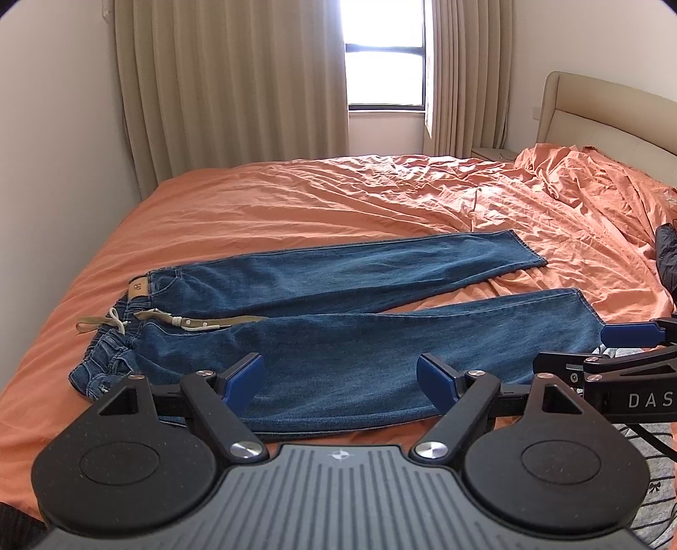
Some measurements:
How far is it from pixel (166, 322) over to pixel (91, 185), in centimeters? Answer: Straight line: 135.1 centimetres.
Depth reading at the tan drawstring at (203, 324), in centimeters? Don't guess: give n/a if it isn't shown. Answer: That's 51.0 centimetres.
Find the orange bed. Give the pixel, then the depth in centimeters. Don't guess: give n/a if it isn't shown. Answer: (339, 199), 95.8 centimetres
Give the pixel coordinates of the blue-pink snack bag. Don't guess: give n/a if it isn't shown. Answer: n/a
